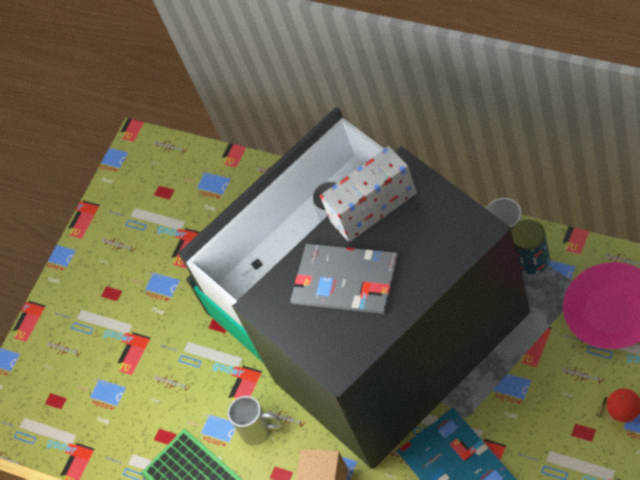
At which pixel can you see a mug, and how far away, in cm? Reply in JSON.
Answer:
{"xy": [251, 420], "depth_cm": 343.7}

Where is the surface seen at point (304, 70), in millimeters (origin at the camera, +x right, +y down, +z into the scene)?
(-37, -406, 3933)

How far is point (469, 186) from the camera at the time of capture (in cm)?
410.1

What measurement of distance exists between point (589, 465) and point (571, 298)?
36.7cm

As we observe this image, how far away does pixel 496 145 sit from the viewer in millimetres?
3873

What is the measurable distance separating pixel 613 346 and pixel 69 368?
1.179 meters

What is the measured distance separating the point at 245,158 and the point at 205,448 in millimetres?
728

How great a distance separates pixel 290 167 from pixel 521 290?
534 mm

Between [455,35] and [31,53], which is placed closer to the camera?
[455,35]

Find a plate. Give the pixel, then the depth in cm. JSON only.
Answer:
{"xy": [605, 305], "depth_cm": 339.1}

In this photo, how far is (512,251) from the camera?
3200 mm

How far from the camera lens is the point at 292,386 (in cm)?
333.0

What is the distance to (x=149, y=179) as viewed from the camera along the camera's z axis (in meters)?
3.820

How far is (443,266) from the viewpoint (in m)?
3.129

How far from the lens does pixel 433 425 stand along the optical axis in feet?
10.933

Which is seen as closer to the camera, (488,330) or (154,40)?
(488,330)

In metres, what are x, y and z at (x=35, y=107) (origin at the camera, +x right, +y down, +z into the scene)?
(-0.846, -0.394, 4.886)

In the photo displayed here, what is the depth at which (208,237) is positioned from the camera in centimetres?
331.5

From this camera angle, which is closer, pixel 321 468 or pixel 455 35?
pixel 321 468
